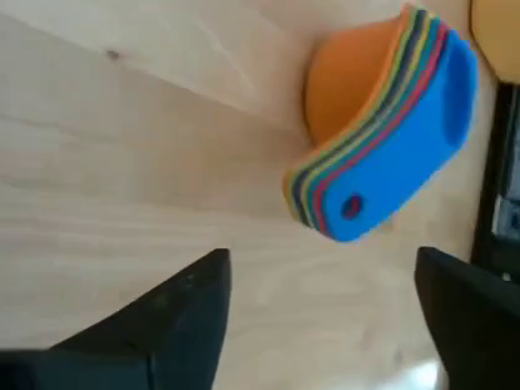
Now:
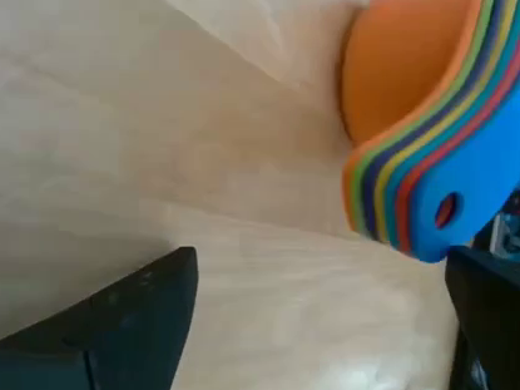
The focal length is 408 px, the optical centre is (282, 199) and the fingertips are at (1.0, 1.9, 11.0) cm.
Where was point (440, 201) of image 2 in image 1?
[344, 201]
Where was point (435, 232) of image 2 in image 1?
[345, 222]
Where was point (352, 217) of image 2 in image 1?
[292, 212]
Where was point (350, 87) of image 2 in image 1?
[309, 107]
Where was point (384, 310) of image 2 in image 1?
[365, 280]
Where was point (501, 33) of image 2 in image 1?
[410, 69]
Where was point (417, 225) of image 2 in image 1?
[329, 218]
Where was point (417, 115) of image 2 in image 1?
[338, 138]
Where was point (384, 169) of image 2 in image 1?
[306, 180]
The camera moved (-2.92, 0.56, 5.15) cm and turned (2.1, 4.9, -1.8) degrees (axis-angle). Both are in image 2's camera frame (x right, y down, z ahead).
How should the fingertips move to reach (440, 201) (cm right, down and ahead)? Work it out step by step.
Same point in image 1: (344, 201)
Lens distortion: small
Corrected for the turn = (344, 201) rotated by (-2.1, -4.9, 1.8) degrees = (308, 217)
Parallax in x = 308 − 440 = -132 px
Pixels from centre = 308 − 282 = 26 px
Depth = (focal length × move right − pixels from centre × move ahead) / parallax = (408 × (-2.92) − 26 × 5.15) / (-132) = (-1191.36 − 133.9) / (-132) = -1325.26 / (-132) = 10.0 cm
Right of the camera = (x − centre x) × depth / focal length = (440 − 282) × 10.0 / 408 = 3.9 cm
Down from the camera = (y − centre y) × depth / focal length = (201 − 199) × 10.0 / 408 = 0.0 cm
Offset = (right, down, depth) − fingertips = (3.9, 0.0, 10.0) − (1.0, 1.9, 11.0) = (2.9, -1.9, -1.0) cm
If I closed now, would that point be between the fingertips? no
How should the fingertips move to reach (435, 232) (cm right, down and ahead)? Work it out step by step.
Same point in image 1: (345, 222)
Lens distortion: small
Corrected for the turn = (345, 222) rotated by (-2.1, -4.9, 1.8) degrees = (309, 238)
Parallax in x = 309 − 435 = -126 px
Pixels from centre = 309 − 282 = 27 px
Depth = (focal length × move right − pixels from centre × move ahead) / parallax = (408 × (-2.92) − 27 × 5.15) / (-126) = (-1191.36 − 139.05) / (-126) = -1330.41 / (-126) = 10.6 cm
Right of the camera = (x − centre x) × depth / focal length = (435 − 282) × 10.6 / 408 = 4.0 cm
Down from the camera = (y − centre y) × depth / focal length = (232 − 199) × 10.6 / 408 = 0.9 cm
Offset = (right, down, depth) − fingertips = (4.0, 0.9, 10.6) − (1.0, 1.9, 11.0) = (3.0, -1.0, -0.4) cm
If I closed now, would that point be between the fingertips? maybe
